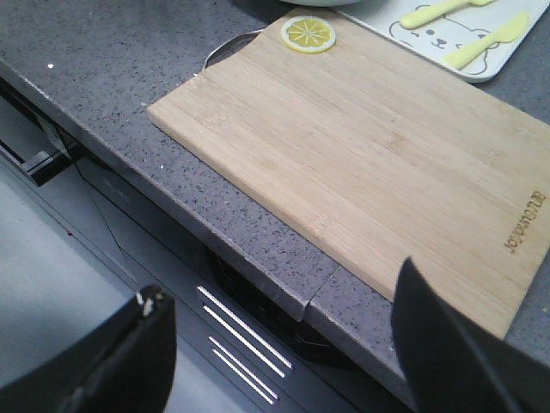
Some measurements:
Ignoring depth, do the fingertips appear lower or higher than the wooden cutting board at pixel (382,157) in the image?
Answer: In the image, the fingertips appear lower than the wooden cutting board at pixel (382,157).
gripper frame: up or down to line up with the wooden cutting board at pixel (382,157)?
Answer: In the gripper frame, the vertical direction toward the wooden cutting board at pixel (382,157) is down.
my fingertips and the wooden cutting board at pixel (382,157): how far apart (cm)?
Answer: The wooden cutting board at pixel (382,157) is 27.0cm away.
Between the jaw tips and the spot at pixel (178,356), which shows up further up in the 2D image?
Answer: In the 2D image, the jaw tips appear further up.
